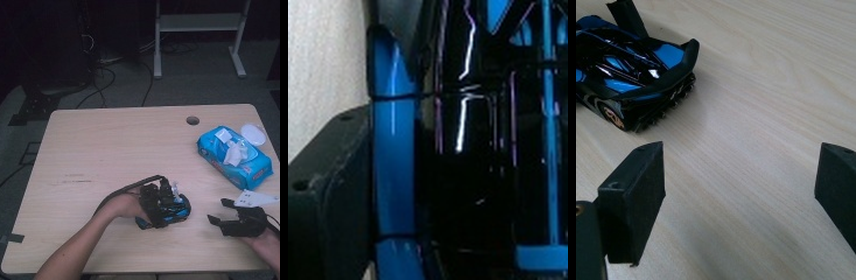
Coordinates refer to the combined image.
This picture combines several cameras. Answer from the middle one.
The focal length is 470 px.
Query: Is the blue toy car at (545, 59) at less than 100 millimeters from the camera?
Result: Yes
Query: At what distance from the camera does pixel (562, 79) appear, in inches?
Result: 2.5 inches
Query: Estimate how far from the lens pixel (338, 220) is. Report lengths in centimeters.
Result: 6.8 centimeters
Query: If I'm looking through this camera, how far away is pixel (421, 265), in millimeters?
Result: 78 millimeters
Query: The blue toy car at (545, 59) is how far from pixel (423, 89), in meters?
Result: 0.019 meters
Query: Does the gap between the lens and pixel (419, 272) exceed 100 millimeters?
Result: No
